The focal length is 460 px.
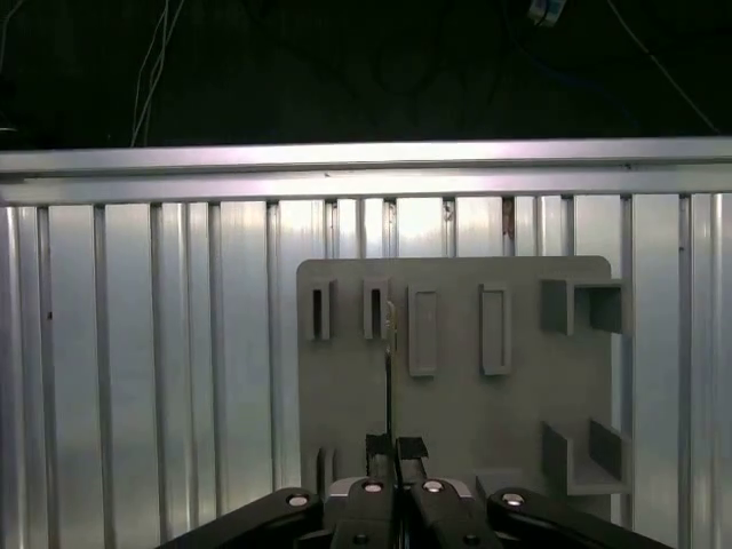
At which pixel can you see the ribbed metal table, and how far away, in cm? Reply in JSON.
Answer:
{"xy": [150, 344], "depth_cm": 30.8}

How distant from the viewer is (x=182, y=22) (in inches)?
44.76

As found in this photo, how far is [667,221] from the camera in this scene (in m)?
0.303

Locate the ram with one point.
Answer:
[389, 379]

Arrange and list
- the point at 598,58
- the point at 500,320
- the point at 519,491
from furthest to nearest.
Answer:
the point at 598,58, the point at 500,320, the point at 519,491

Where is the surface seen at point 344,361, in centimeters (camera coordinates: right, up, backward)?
(-1.3, -5.3, -30.0)

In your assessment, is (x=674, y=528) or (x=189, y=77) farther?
(x=189, y=77)

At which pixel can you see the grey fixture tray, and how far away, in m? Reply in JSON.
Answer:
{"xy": [458, 287], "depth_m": 0.297}

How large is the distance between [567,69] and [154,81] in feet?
3.404

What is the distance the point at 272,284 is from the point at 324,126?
902 millimetres

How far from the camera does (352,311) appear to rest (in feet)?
0.981

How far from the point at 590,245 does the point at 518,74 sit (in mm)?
977

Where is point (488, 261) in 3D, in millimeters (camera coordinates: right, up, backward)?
(82, 13, -297)

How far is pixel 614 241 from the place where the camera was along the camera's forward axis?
11.93 inches

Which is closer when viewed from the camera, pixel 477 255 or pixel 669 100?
pixel 477 255

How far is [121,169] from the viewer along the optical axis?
1.001ft

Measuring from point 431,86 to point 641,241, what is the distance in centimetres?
93.4

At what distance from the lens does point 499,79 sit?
1.117 meters

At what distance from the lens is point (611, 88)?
111.8 centimetres

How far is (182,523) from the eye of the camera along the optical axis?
312mm
